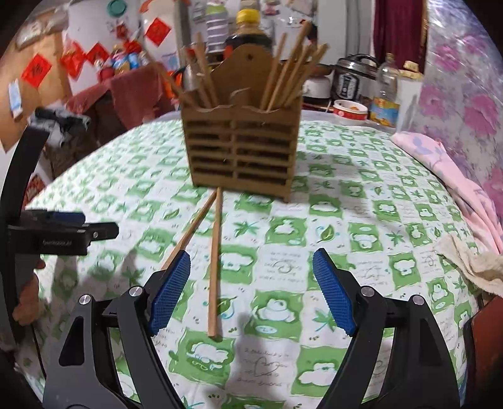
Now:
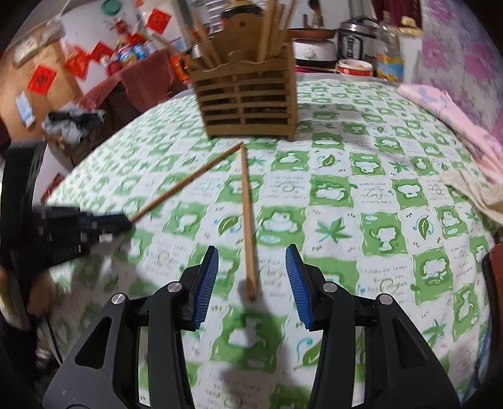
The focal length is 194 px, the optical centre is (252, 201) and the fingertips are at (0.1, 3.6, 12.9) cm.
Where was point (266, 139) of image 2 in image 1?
[258, 197]
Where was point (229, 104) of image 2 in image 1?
[222, 153]
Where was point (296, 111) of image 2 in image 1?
[294, 167]
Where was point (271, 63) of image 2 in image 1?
[278, 115]
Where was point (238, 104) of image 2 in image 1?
[232, 155]
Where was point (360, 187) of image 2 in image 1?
[358, 268]
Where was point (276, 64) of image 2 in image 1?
[283, 117]
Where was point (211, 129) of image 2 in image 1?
[198, 177]
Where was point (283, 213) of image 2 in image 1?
[279, 300]
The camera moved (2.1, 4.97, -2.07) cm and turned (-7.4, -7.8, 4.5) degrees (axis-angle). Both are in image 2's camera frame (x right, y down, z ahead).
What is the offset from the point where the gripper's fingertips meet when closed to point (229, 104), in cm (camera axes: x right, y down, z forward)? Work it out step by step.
In image 1: (222, 153)
Lens distortion: too large to triangulate
Depth: about 24.7 cm
Right of the camera: about -3.2 cm
Down from the camera: about -13.6 cm
From the fingertips = (right, down, depth) - fingertips = (-3.2, -13.6, 24.7) - (0.1, 3.6, 12.9) = (-3.3, -17.2, 11.8) cm
Between the fingers? no
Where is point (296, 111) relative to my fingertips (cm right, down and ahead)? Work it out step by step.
In image 1: (294, 167)
Lens distortion: too large to triangulate
Depth: about 26.5 cm
Right of the camera: about 6.8 cm
Down from the camera: about -13.5 cm
From the fingertips = (right, down, depth) - fingertips = (6.8, -13.5, 26.5) - (0.1, 3.6, 12.9) = (6.7, -17.1, 13.6) cm
Between the fingers? no
